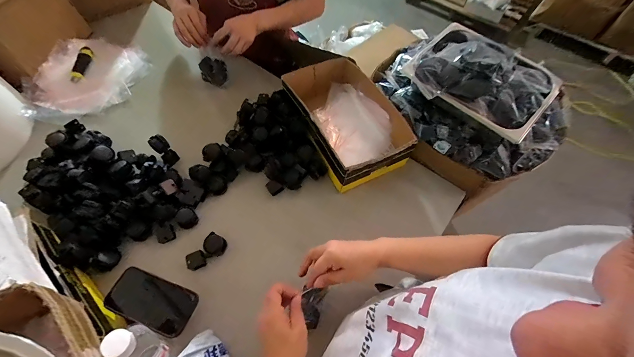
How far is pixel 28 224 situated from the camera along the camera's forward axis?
1.739 feet

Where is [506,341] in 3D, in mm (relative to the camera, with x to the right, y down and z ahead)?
(159, 137, 231)

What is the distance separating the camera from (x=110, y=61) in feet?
2.974

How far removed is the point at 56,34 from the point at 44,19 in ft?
0.142

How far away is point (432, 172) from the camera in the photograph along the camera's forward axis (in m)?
0.728

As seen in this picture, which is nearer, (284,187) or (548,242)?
(548,242)

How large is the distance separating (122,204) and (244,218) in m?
0.259

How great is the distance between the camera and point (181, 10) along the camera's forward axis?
739mm

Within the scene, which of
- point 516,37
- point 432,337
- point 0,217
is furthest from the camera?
point 516,37

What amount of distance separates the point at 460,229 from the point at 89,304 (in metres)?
1.095

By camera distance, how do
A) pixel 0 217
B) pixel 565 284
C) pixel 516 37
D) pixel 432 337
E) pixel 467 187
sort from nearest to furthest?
pixel 565 284
pixel 432 337
pixel 0 217
pixel 467 187
pixel 516 37

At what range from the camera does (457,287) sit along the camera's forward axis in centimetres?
30.5

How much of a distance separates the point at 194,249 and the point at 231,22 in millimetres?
601

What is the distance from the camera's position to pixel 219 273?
1.887 ft

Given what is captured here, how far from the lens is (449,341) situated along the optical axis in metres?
0.265

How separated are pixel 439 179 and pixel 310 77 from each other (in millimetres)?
468

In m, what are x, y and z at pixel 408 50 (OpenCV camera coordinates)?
(0.298, -0.417, 0.900)

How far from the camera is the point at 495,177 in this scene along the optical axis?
2.201 ft

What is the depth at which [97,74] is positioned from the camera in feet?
2.873

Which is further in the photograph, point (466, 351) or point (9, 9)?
point (9, 9)

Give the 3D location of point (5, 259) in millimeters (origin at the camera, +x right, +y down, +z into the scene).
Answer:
(-524, 137, 464)

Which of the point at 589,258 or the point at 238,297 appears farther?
the point at 238,297

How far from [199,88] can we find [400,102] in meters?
0.624
